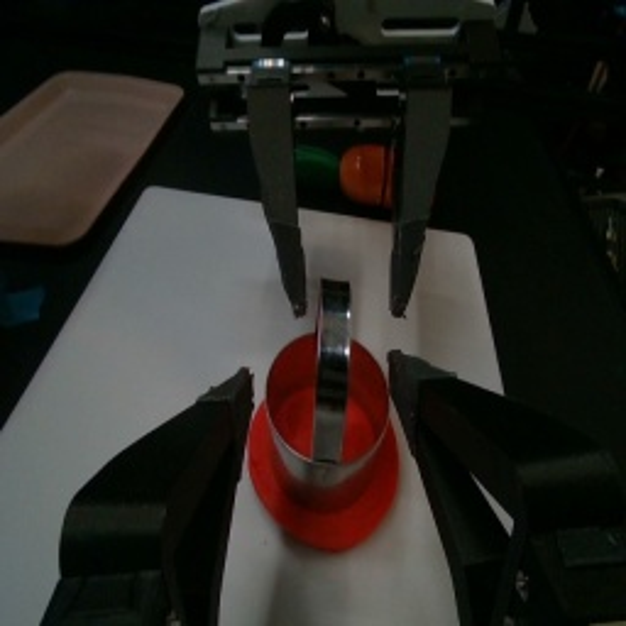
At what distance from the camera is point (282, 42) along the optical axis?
16.6 centimetres

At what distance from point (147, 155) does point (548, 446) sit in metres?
0.36

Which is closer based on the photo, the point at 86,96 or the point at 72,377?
the point at 72,377

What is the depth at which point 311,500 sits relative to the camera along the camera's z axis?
167mm

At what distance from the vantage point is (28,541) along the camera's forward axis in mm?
166

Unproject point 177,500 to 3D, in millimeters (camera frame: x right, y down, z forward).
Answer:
(-27, 27, 75)

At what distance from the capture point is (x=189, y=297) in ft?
0.83

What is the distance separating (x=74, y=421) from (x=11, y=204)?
0.572 ft

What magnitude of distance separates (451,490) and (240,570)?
104 millimetres

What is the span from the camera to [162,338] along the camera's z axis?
0.764 ft

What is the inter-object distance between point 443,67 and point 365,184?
0.454ft

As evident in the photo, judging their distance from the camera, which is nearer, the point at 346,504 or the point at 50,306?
the point at 346,504

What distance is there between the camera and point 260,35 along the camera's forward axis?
166 millimetres

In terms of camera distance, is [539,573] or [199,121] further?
[199,121]

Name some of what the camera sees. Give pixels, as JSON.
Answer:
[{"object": "cutter", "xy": [326, 404]}]

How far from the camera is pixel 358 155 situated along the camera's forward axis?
11.62 inches

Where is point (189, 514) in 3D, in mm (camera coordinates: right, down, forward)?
(-27, 32, 82)

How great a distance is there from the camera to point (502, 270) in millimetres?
289
